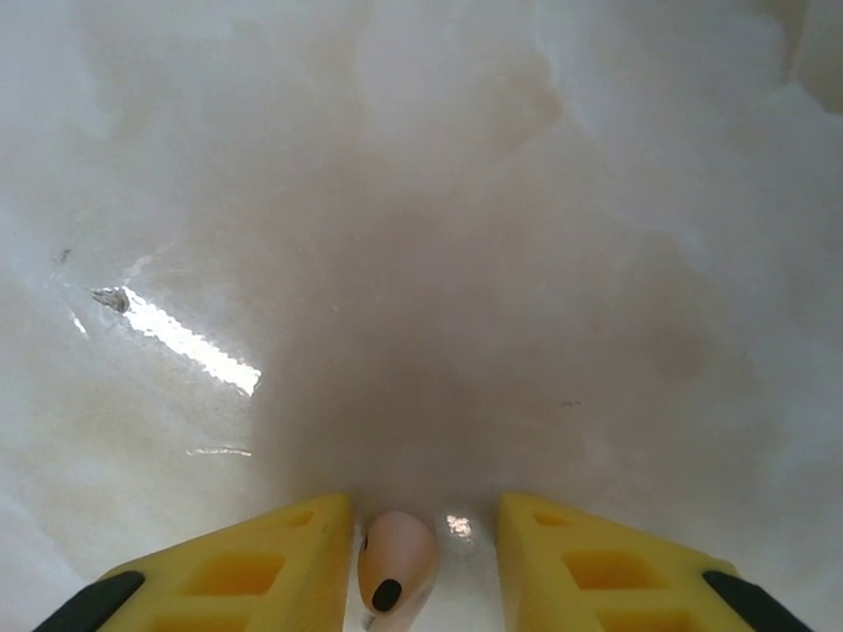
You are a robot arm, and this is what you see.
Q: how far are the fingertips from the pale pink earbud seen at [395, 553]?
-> 1.0 cm
